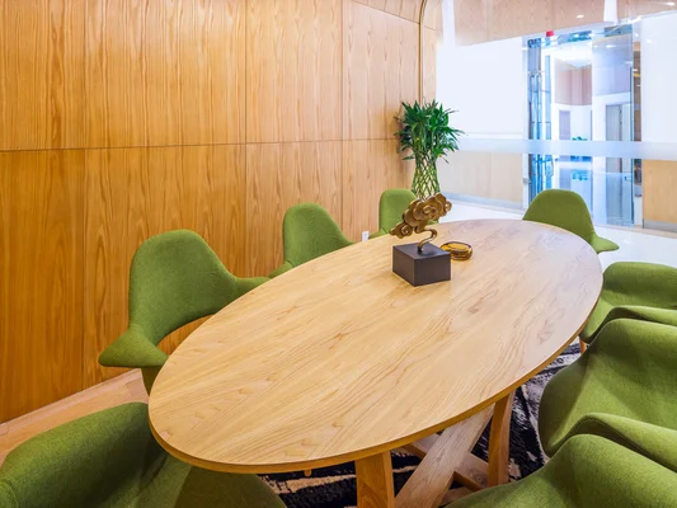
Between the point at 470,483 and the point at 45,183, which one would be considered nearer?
the point at 470,483

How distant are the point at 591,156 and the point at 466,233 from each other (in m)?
2.72

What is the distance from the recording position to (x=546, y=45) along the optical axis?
5.34m

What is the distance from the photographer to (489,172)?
5.93 m

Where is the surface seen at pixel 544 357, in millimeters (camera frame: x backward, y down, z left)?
(-1379, 279, -555)

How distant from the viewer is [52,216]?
289 cm

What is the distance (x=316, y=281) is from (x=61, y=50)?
2.00 metres

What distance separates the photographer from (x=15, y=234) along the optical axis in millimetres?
2746

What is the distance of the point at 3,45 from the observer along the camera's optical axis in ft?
8.58

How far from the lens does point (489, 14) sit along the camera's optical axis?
572 cm

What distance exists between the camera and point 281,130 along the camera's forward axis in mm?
4217

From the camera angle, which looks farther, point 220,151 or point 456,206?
point 456,206

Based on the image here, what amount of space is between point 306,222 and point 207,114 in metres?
1.09

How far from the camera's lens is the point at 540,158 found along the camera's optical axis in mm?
5496

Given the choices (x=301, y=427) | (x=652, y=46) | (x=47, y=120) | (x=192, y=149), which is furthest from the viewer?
(x=652, y=46)

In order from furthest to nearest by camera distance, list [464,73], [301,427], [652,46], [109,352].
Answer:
1. [464,73]
2. [652,46]
3. [109,352]
4. [301,427]

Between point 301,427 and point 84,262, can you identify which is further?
point 84,262

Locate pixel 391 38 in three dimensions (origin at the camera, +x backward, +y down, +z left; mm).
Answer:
(-5370, -2244, -558)

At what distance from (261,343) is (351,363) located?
302 mm

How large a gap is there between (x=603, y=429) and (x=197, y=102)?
10.4 ft

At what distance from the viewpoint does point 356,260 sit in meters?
2.42

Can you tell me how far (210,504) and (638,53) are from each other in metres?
5.18

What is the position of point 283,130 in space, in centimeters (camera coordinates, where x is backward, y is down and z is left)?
(-424, -101, 45)
